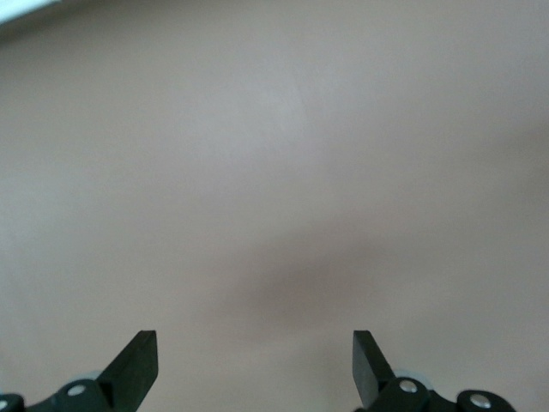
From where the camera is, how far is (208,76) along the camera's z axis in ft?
1.877

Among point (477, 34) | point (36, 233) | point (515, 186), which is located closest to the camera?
point (477, 34)

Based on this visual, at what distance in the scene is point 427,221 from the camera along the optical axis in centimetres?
60.4

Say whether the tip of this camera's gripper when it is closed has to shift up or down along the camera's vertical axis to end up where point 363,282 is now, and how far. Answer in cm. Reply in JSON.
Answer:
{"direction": "down", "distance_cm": 7.6}

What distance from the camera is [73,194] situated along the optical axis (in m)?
0.615

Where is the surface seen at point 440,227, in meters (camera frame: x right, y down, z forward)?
(0.298, 0.032, 0.605)

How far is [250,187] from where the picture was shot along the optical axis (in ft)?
1.981

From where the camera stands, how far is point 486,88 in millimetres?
561

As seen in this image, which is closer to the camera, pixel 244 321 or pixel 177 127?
pixel 177 127

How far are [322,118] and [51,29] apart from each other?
491 mm

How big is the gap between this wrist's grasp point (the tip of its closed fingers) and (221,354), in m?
0.556

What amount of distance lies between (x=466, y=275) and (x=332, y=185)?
0.306m

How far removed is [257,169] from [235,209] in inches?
3.28

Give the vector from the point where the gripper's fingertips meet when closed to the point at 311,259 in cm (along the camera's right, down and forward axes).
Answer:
(7.5, 3.1, 45.9)

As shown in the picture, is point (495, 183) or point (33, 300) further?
point (33, 300)

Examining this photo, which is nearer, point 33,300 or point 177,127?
point 177,127

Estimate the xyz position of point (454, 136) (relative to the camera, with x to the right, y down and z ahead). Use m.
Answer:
(0.309, -0.129, 0.576)

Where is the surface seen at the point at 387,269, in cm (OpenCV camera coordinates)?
(20.6, 11.3, 62.2)

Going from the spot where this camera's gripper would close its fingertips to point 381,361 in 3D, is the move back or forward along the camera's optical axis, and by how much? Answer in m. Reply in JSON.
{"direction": "back", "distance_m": 0.046}

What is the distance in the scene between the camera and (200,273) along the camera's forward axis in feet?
2.085

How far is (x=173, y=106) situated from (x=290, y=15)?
0.251 m

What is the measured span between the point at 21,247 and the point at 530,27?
988 millimetres

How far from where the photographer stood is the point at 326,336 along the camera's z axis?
2.127 ft

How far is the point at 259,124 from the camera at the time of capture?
1.915 feet

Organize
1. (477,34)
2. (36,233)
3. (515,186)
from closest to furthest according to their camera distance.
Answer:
(477,34) < (515,186) < (36,233)

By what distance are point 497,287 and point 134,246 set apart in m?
0.690

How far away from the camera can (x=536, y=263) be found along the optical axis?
610mm
